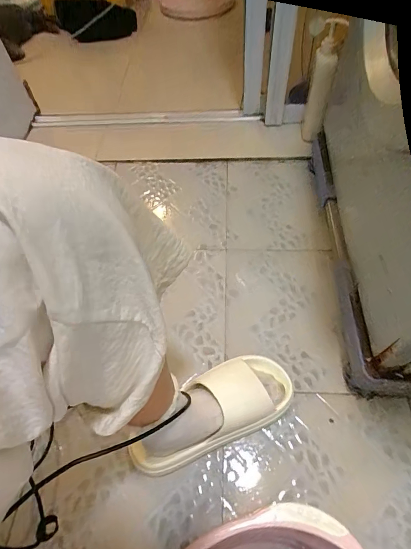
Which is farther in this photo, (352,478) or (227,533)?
(352,478)

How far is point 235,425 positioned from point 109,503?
0.210 meters

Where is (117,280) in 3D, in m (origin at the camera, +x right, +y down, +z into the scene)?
(-0.057, 0.004, 0.218)

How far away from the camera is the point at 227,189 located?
796mm

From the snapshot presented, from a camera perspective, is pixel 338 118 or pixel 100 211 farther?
pixel 338 118

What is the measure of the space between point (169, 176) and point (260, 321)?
446 mm

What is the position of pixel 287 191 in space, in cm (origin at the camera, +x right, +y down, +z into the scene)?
(19.1, -19.2, 77.8)

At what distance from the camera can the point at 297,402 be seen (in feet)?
1.797

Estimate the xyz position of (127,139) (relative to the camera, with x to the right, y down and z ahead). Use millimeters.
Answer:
(-249, -432, 1074)

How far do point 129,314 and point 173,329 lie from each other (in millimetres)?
401

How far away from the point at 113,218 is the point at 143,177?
2.226 feet

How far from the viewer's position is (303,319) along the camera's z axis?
2.120ft

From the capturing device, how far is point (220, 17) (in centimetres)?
105.7

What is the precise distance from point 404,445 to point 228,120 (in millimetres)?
867

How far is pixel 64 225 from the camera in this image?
0.566ft

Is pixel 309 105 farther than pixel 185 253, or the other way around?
pixel 309 105

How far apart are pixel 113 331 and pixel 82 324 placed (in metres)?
0.038

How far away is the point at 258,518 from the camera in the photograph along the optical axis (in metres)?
0.370

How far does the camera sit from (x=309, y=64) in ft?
2.520

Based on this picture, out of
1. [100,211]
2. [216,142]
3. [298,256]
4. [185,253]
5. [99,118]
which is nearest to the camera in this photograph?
[100,211]

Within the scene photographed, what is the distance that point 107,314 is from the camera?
0.216 m

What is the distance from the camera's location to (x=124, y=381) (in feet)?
0.924

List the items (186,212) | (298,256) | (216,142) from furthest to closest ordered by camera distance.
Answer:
(216,142) > (186,212) > (298,256)
